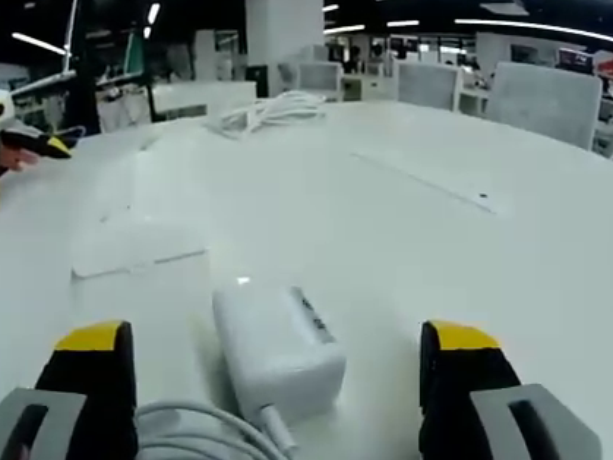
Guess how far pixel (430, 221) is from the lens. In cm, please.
around 23.5 cm

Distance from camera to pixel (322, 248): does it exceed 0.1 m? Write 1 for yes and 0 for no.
1

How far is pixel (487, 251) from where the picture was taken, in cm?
around 19.4 cm

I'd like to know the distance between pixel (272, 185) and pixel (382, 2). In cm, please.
around 564.6 cm

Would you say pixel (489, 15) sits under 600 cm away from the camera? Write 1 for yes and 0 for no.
1

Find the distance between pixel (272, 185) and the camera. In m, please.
around 0.308 m

